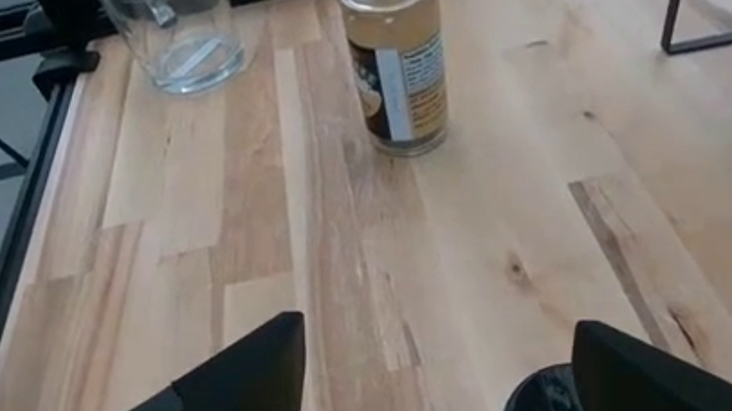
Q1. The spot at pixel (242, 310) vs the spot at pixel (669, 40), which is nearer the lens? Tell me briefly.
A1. Looks like the spot at pixel (242, 310).

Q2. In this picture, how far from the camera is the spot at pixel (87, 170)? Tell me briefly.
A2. The camera is 46.1 centimetres from the spot at pixel (87, 170).

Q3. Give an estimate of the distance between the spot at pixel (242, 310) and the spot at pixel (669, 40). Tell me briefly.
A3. Roughly 36.5 centimetres.

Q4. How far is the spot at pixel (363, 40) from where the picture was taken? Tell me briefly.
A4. Depth: 35.0 centimetres.

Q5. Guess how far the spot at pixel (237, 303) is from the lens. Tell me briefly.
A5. Roughly 34.8 centimetres.

